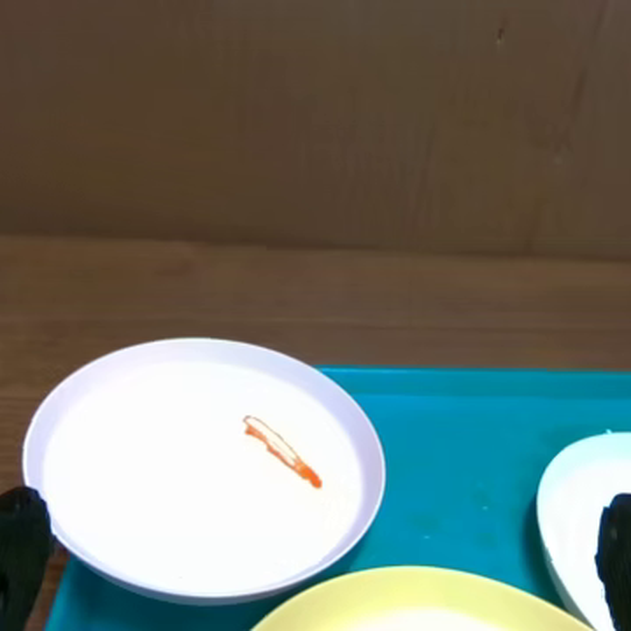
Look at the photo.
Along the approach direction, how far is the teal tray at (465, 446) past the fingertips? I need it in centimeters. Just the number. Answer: 21.6
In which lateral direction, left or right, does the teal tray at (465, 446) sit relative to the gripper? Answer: right
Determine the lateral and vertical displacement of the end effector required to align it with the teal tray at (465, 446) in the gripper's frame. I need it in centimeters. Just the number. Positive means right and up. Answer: [8.8, -15.9]
